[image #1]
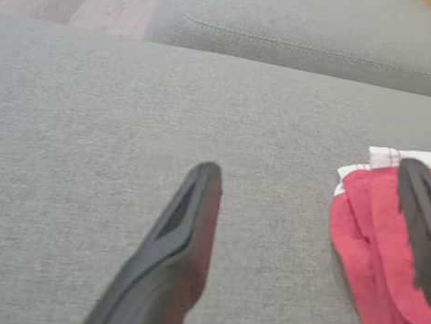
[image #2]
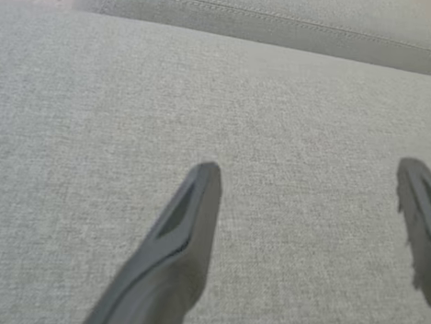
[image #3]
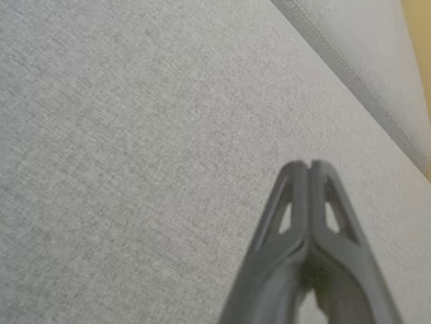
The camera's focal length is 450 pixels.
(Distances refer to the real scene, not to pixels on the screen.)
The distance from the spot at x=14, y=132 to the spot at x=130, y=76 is 67 mm.
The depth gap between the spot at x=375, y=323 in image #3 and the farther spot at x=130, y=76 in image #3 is 168 mm.
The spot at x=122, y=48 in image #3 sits 235 mm from the camera.
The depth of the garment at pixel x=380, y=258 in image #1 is 211 mm.
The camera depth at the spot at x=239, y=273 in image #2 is 183 mm.
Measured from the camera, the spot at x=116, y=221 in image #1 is 246 mm away.
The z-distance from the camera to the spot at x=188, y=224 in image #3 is 215 mm.
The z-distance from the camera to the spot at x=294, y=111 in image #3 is 329 mm.
